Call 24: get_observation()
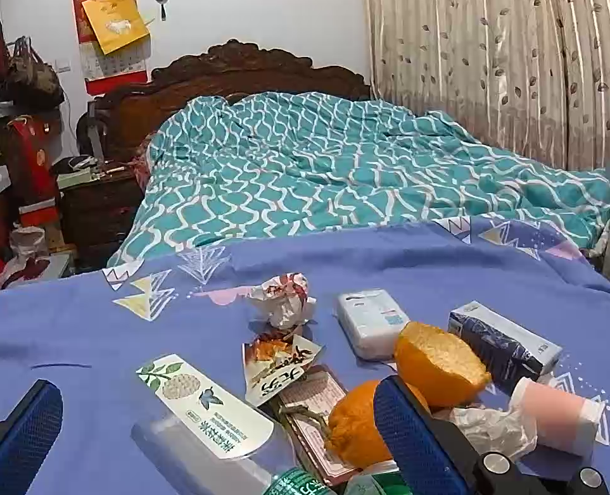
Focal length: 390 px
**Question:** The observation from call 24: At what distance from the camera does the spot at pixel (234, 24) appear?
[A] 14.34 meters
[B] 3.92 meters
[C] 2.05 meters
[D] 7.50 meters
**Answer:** C

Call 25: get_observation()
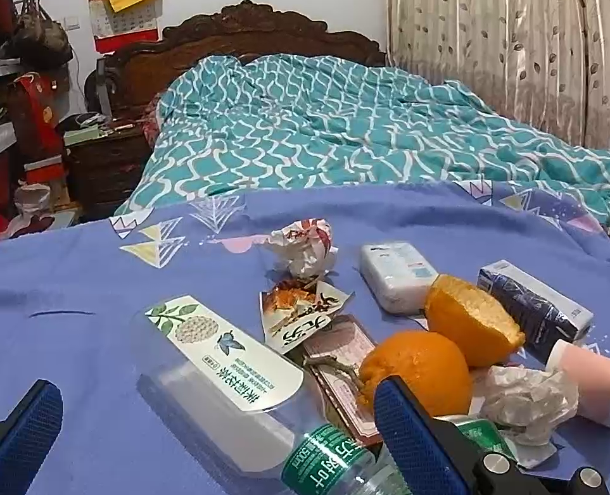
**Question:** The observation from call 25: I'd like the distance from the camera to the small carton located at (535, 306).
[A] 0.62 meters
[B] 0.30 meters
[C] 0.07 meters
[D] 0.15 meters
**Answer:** B

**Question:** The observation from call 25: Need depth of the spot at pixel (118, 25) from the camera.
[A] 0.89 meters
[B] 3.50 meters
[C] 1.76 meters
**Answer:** C

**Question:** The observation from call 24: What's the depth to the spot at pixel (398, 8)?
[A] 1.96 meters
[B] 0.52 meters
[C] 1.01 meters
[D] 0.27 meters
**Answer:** A

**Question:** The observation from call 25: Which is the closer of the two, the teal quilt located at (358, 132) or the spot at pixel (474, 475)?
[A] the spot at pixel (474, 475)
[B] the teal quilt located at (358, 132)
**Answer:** A

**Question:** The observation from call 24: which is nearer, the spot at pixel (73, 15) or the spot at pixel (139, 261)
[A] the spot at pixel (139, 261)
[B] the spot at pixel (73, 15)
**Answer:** A

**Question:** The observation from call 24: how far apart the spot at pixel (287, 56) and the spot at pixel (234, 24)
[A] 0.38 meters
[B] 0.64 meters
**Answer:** A

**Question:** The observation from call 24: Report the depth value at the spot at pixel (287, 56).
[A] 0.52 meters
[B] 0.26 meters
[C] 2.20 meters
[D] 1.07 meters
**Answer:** C

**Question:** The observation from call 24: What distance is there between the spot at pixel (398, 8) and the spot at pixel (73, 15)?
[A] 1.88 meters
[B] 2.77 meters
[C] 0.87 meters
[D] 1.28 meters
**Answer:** A

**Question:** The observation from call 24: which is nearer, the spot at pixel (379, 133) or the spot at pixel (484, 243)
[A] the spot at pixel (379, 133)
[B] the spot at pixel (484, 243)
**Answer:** B

